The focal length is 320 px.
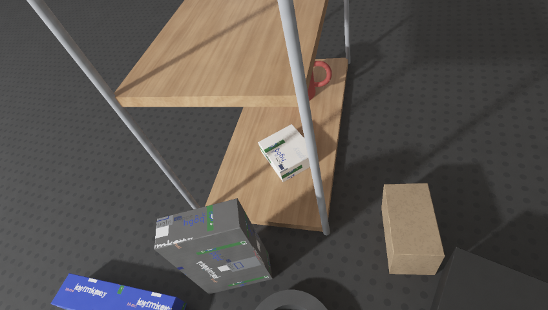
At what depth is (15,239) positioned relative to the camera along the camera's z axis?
1.968 ft

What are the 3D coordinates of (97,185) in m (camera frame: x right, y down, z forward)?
(-0.356, 0.061, 0.646)

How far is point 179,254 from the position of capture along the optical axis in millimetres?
353

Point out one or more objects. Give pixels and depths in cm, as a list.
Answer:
- box (411, 230): 39.1 cm

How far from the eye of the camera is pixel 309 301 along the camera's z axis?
404 mm

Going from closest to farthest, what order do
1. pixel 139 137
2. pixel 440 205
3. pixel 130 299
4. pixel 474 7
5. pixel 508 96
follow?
pixel 139 137, pixel 130 299, pixel 440 205, pixel 508 96, pixel 474 7

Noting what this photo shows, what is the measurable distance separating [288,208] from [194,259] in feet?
0.60

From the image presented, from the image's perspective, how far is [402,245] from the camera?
0.38 metres

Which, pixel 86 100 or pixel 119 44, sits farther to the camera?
pixel 119 44

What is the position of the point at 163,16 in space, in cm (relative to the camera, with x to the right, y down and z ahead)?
(-37.5, -47.2, 108.8)

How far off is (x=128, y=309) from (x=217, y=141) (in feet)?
1.10

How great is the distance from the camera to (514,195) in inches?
18.11

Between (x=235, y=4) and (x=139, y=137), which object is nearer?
(x=139, y=137)

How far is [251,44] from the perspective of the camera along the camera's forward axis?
13.62 inches

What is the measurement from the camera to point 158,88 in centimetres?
32.9

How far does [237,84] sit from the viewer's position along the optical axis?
12.05 inches

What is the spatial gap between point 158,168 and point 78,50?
1.217 ft

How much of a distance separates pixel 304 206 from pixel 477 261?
0.24 metres
